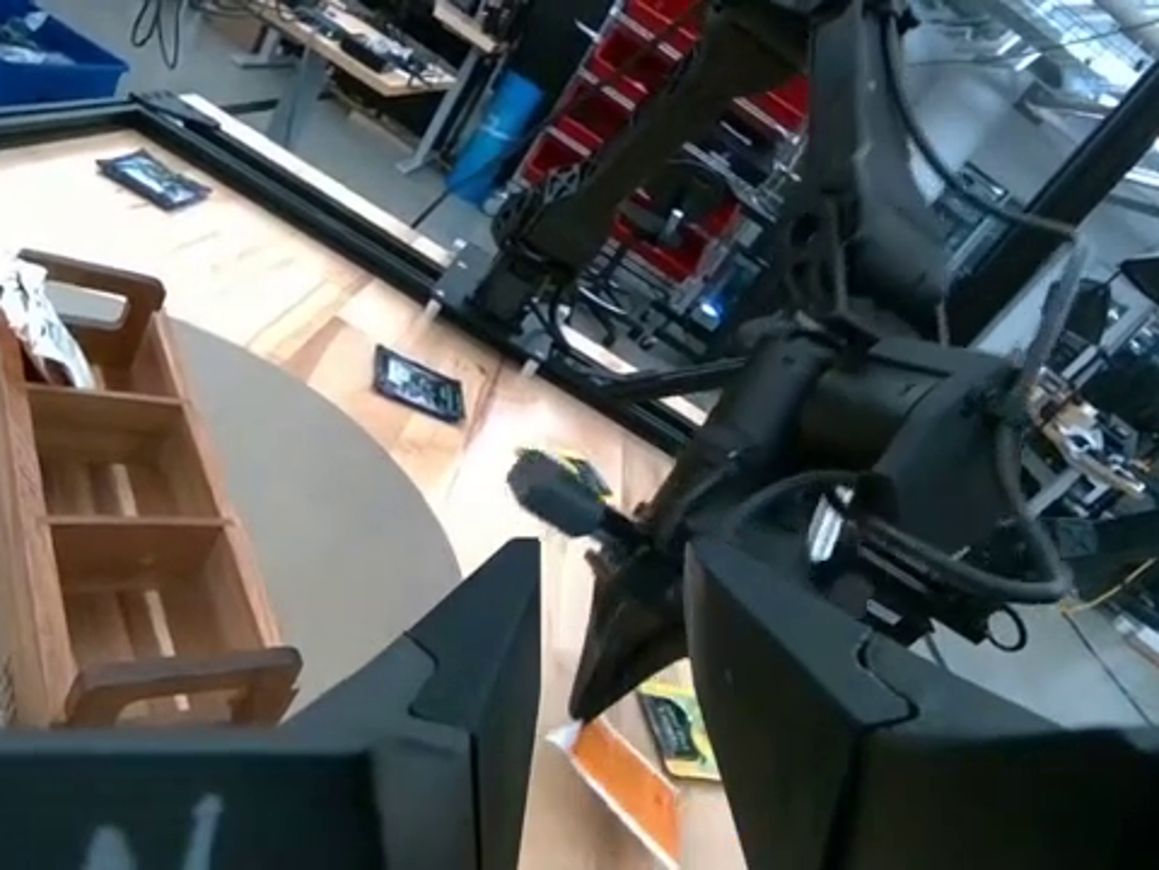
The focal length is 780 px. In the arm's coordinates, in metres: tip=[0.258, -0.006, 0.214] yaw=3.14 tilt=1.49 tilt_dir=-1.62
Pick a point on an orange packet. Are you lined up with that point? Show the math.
Orange packet: at (621, 774)
Going straight down, the gripper lands: below the image
Gap right in the image: about 0.160 m
Gap up in the image: about 0.192 m
Image right, in the arm's axes = (cos(yaw), sin(yaw)) = (cos(3.14), sin(3.14)) = (-1.000, 0.002)
Image up, in the arm's axes = (-sin(yaw), cos(yaw)) = (-0.002, -1.000)
Move = gap right * image right + gap up * image up = 0.160 * (-1.000, 0.002) + 0.192 * (-0.002, -1.000) = (-0.160, -0.192) m
Target = tip + move = (0.258, -0.006) + (-0.160, -0.192) = (0.098, -0.198) m
Length of the move = sqrt((-0.160)^2 + (-0.192)^2) = 0.250 m
Lined up (within 0.02 m)? 0.250 >= 0.02, so no
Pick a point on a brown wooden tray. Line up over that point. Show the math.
Brown wooden tray: at (138, 636)
Going straight down, the gripper lands: below the image
Gap right in the image: about -0.072 m
Gap up in the image: about 0.150 m
Image right, in the arm's axes = (cos(yaw), sin(yaw)) = (cos(3.14), sin(3.14)) = (-1.000, 0.002)
Image up, in the arm's axes = (-sin(yaw), cos(yaw)) = (-0.002, -1.000)
Move = gap right * image right + gap up * image up = -0.072 * (-1.000, 0.002) + 0.150 * (-0.002, -1.000) = (0.072, -0.150) m
Target = tip + move = (0.258, -0.006) + (0.072, -0.150) = (0.330, -0.156) m
Length of the move = sqrt(0.072^2 + (-0.150)^2) = 0.166 m
Lined up before moving (within 0.02 m)? 0.166 >= 0.02, so no
